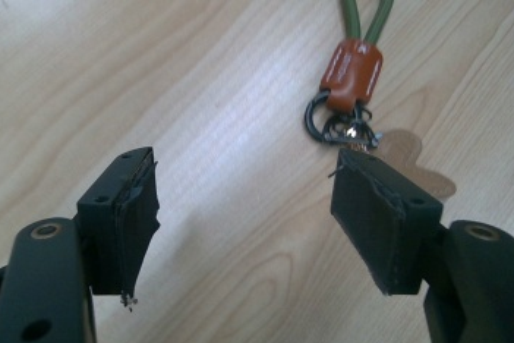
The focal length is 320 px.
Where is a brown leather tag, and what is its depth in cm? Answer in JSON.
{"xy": [399, 150], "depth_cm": 15.7}
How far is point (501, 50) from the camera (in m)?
0.18
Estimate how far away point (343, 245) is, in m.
0.15
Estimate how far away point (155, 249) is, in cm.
14.7
